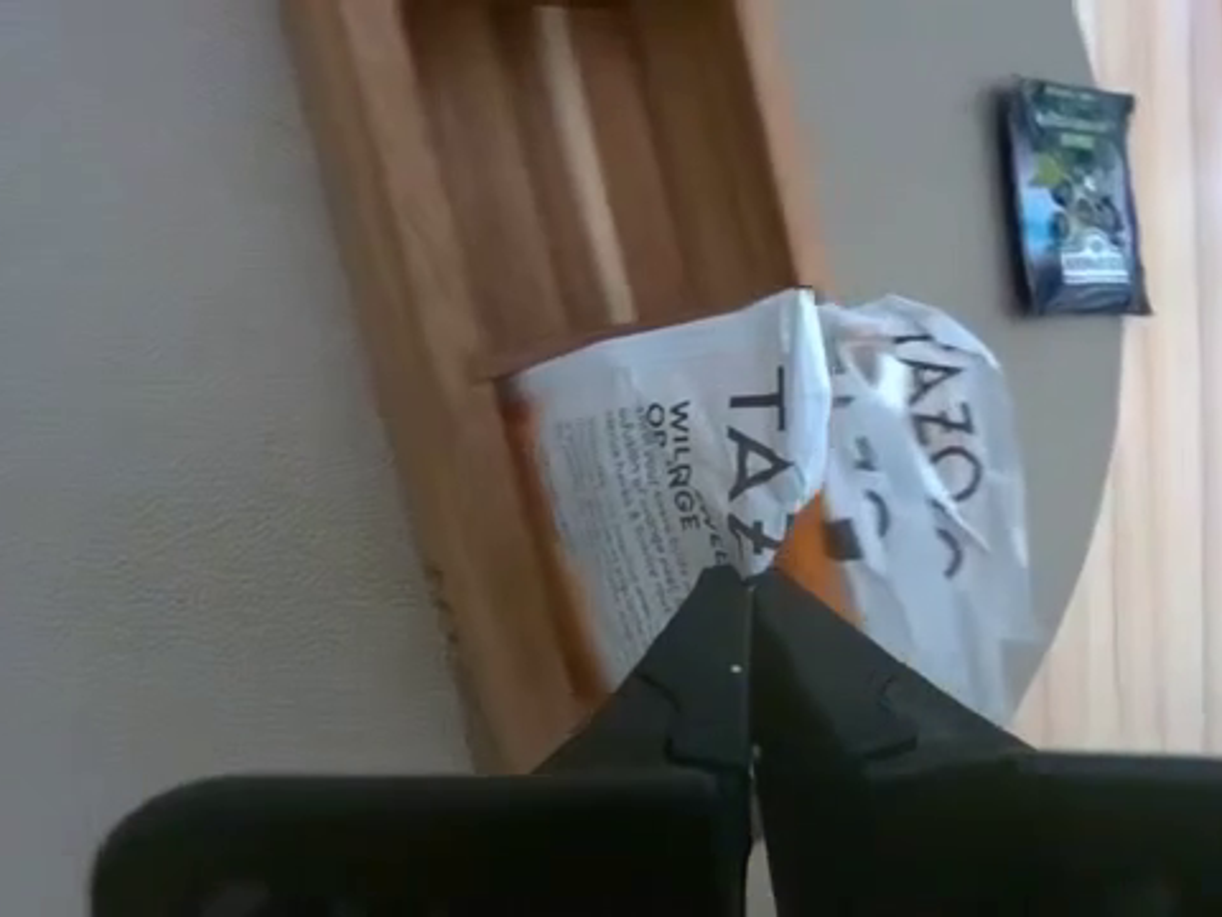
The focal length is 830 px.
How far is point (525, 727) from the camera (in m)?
0.134
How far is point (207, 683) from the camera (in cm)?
15.0
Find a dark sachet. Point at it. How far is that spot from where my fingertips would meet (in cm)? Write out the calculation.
Where the fingertips would meet: at (746, 604), depth ≈ 10.9 cm
Dark sachet: at (1065, 118), depth ≈ 26.6 cm
Forward = object depth − fingertip depth = 26.6 − 10.9 = 15.7 cm
Right of the fingertips ≈ 11.9 cm
Down from the fingertips ≈ -13.1 cm
Straight-line distance = √(forward² + right² + down²) = √(15.7² + 11.9² + (-13.1)²) = 23.7 cm
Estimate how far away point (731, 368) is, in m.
0.113
